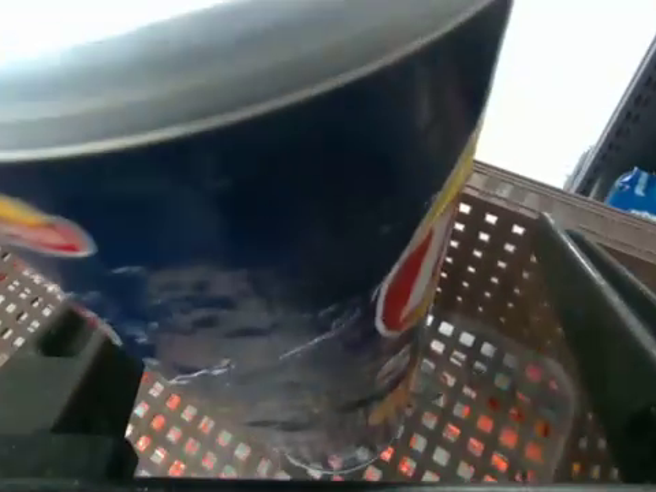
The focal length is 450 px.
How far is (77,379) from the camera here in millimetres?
75

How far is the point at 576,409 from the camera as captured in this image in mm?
194

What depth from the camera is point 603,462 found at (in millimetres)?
171

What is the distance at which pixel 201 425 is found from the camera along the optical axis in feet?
0.69

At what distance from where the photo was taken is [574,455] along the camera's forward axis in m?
0.18

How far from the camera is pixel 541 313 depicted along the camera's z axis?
193 mm

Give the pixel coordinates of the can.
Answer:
[283,246]

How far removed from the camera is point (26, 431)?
66mm
